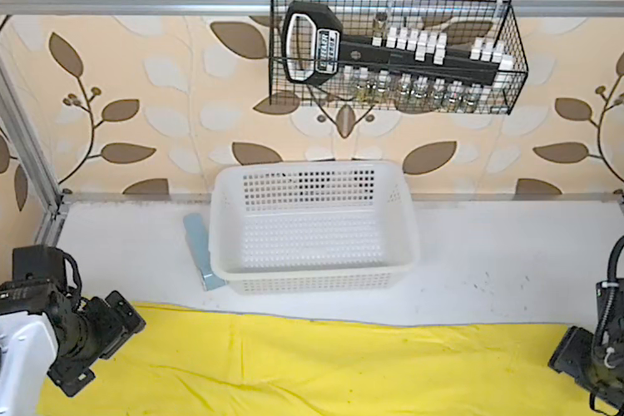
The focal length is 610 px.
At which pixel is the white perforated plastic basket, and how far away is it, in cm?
(273, 226), 119.0 cm
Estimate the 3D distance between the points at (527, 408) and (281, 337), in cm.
39.6
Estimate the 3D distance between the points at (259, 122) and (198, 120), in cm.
11.1
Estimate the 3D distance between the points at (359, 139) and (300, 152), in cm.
11.7
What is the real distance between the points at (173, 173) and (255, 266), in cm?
27.1
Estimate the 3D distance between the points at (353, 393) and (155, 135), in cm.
60.1
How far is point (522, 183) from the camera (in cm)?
123.4
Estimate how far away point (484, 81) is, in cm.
86.8
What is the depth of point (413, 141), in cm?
115.8
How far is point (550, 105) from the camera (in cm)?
110.1
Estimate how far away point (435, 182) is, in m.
1.23
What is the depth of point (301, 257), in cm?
113.4
